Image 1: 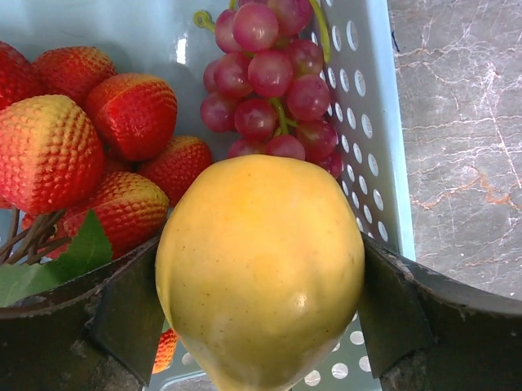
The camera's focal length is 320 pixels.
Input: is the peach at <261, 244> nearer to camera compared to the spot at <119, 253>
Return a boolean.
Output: True
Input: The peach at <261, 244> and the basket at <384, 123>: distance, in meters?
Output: 0.052 m
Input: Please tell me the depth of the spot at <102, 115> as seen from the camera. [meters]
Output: 0.117 m
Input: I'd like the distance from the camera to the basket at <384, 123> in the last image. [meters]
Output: 0.097 m
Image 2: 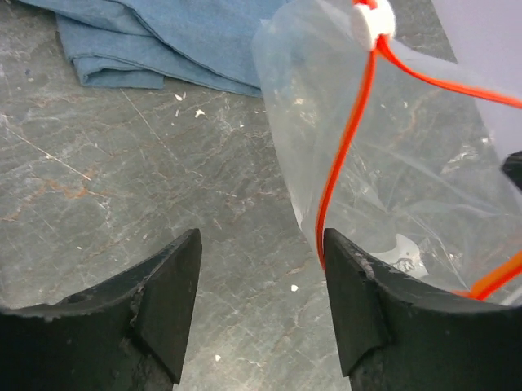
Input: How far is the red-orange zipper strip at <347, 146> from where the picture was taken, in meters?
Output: 0.396 m
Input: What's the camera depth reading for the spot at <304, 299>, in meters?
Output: 0.325 m
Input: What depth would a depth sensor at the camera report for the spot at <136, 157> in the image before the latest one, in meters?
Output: 0.132 m
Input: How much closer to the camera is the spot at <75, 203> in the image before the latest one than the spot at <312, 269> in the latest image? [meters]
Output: 0.228 m
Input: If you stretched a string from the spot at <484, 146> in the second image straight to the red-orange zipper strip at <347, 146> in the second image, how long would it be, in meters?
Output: 0.304 m
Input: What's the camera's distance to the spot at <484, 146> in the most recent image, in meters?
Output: 0.534 m
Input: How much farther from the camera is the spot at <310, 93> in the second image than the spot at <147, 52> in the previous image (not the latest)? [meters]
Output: 0.234 m
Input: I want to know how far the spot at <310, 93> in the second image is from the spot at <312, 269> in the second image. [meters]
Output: 0.210 m
